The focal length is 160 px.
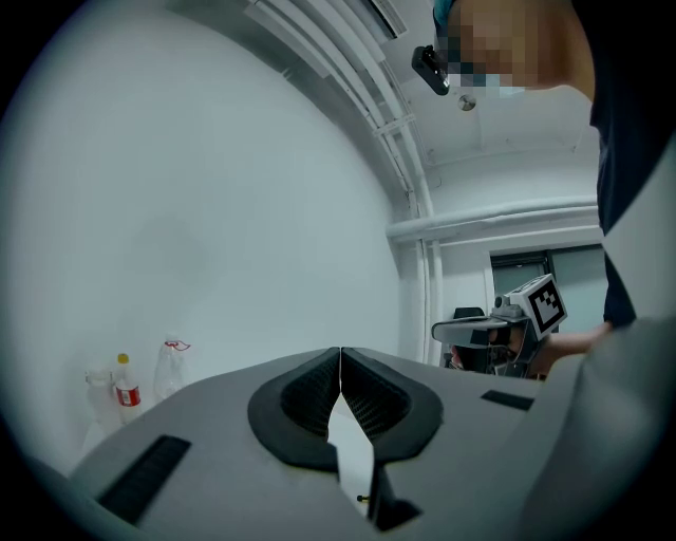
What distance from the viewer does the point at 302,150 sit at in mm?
823

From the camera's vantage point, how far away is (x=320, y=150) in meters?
0.970

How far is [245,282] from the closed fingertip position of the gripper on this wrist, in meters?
0.544

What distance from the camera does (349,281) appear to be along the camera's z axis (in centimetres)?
108.8

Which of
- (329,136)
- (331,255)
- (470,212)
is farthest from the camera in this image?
(470,212)

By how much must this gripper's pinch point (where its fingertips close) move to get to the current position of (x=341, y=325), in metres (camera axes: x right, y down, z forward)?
(0.002, 0.306, 0.861)

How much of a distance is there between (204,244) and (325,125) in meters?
1.340

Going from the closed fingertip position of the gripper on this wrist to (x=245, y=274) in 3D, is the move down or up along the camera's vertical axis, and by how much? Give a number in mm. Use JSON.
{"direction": "up", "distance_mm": 35}

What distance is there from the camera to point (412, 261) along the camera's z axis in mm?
2111

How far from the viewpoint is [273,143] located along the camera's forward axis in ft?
2.135

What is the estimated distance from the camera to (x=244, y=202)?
53.7 cm

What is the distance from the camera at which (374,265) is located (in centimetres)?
146.1

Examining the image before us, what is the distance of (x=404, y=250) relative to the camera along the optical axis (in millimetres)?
2203

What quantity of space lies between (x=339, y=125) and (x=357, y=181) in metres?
0.629

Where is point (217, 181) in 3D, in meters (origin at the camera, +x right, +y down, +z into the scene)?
(-0.444, -0.318, 0.445)

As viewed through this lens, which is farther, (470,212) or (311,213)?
(470,212)

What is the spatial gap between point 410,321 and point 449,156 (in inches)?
98.90

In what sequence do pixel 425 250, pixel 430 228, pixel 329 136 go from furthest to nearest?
pixel 425 250, pixel 430 228, pixel 329 136

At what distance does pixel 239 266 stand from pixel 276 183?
0.429 m

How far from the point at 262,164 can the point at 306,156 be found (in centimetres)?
36.1

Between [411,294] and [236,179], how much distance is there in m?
2.146

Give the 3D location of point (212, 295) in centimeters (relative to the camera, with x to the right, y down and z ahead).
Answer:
(-40.7, 8.4, 42.6)

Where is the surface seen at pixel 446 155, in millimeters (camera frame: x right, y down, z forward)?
(1623, -1740, 1855)

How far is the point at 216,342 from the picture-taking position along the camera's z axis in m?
0.410

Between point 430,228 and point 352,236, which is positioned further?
point 430,228

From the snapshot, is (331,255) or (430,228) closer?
(331,255)

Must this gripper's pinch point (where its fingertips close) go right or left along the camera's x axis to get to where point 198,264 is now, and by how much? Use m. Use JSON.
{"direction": "left", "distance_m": 0.447}
